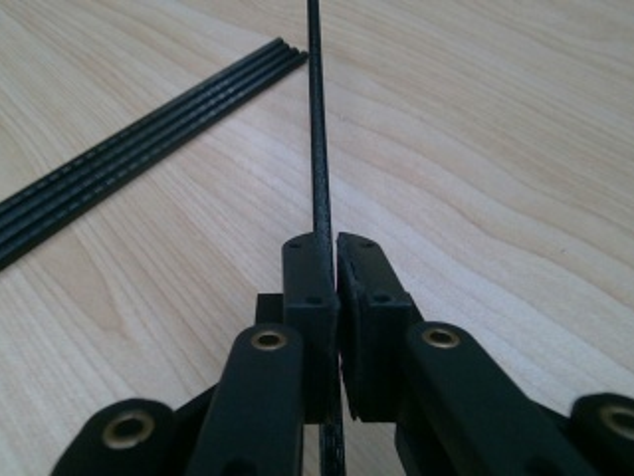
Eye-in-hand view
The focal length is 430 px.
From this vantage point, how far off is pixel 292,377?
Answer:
~6.0 centimetres
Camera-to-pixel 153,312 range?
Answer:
~12.8 centimetres
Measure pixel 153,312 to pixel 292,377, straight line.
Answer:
~8.2 centimetres
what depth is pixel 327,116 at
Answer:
~17.2 centimetres
